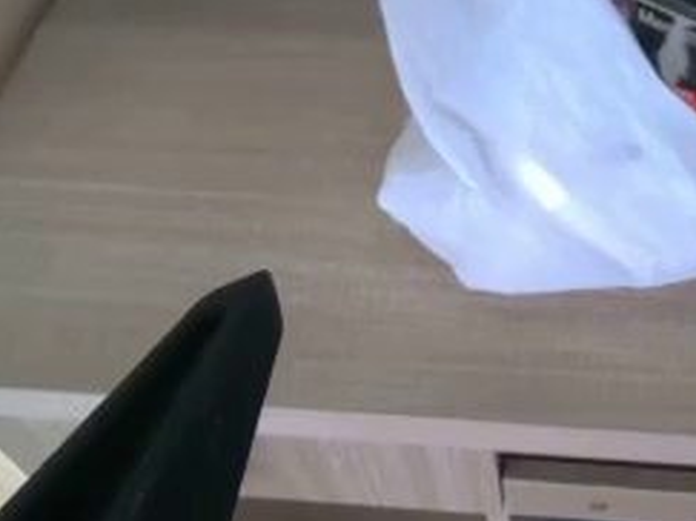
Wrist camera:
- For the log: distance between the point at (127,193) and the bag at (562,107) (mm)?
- approx 248 millimetres
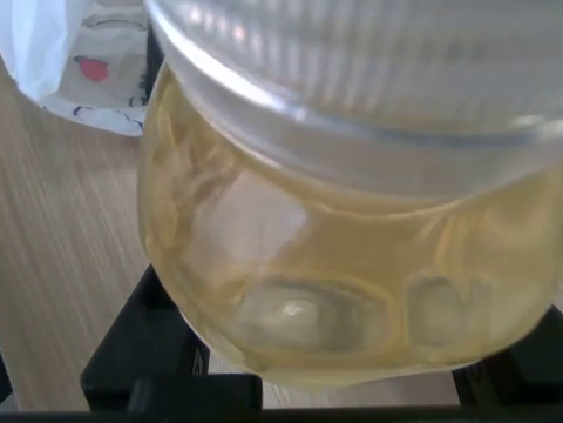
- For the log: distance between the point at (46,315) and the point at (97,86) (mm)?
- approx 206 millimetres
